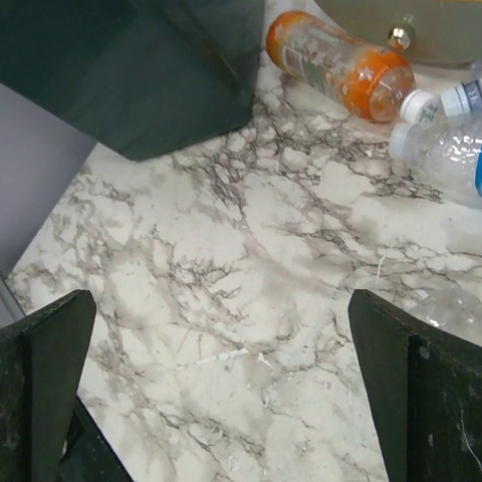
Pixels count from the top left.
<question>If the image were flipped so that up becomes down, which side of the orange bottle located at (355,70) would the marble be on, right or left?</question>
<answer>left</answer>
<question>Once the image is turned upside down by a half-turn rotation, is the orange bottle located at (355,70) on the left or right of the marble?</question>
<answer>left</answer>
